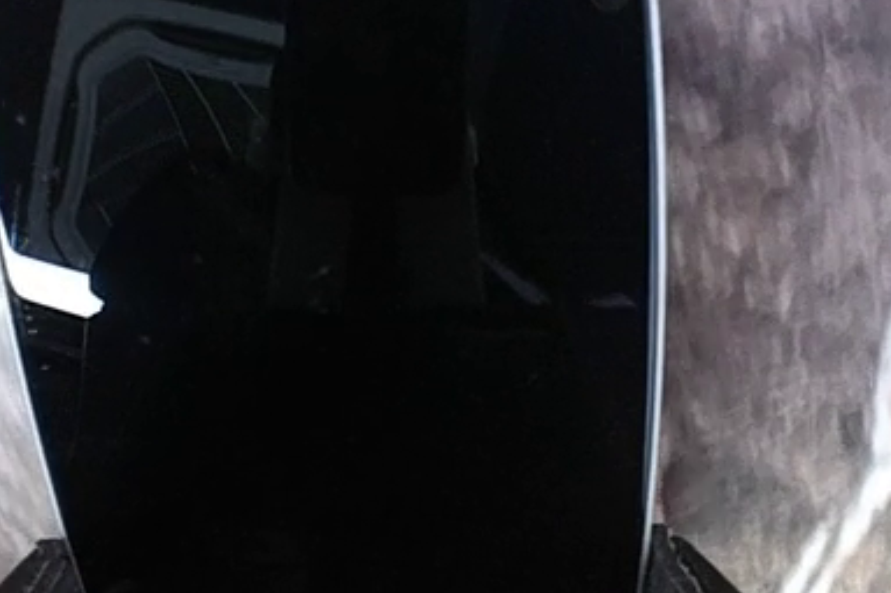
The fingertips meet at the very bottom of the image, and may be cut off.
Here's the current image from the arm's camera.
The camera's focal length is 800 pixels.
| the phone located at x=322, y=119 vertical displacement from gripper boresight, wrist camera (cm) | 5.7 up |
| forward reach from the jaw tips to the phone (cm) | 1.8 |
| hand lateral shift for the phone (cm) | 0.4 to the left |
